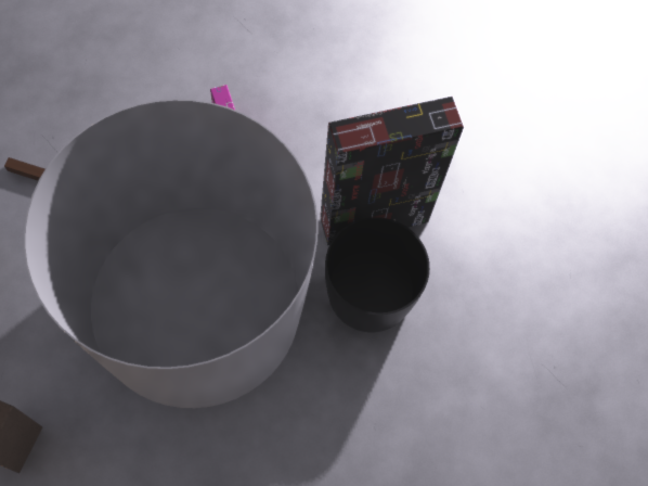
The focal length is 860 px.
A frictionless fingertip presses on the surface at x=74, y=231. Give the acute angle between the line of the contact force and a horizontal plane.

approx. 3 degrees

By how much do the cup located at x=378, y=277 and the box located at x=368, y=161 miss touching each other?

approx. 0.3 inches

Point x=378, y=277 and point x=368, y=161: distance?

approx. 5.3 inches

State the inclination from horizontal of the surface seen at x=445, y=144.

approx. 90 degrees

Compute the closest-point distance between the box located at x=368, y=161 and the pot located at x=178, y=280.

approx. 1.0 inches

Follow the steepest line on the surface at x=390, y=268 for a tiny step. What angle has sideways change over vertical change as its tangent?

approx. 90 degrees

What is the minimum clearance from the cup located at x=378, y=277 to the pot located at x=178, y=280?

approx. 0.6 inches

